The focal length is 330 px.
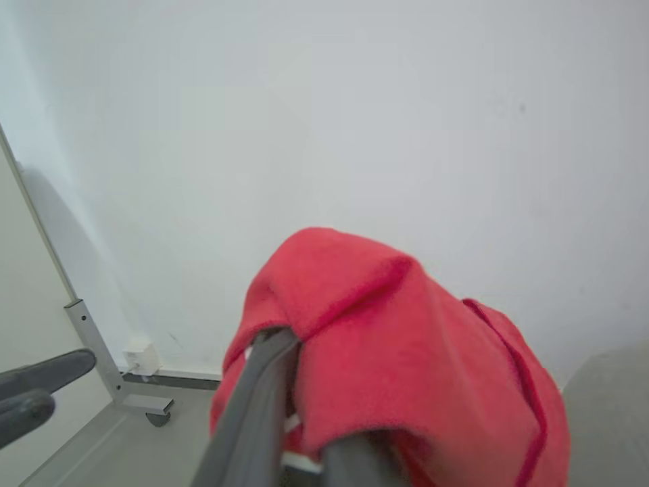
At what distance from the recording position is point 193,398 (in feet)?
3.018

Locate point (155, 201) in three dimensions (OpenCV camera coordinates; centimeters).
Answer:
(-40.1, -10.0, 77.4)

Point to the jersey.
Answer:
(392,338)

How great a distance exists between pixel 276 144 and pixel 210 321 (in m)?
0.496

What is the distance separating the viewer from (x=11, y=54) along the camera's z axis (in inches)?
29.71

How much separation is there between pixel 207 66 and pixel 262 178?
223 mm

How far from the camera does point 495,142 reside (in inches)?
20.64

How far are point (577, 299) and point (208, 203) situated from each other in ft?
2.389

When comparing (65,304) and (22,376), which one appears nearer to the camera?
(22,376)

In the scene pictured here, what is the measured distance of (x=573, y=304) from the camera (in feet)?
1.852

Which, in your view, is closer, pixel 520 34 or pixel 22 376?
pixel 22 376

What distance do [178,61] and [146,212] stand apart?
348mm

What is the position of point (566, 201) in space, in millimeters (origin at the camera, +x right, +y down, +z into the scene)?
(370, -64, 519)

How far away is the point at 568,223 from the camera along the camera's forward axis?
529 millimetres

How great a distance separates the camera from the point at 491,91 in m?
0.505

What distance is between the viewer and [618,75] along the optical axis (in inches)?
17.76

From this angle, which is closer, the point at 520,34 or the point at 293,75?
the point at 520,34

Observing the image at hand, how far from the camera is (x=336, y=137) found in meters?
0.598
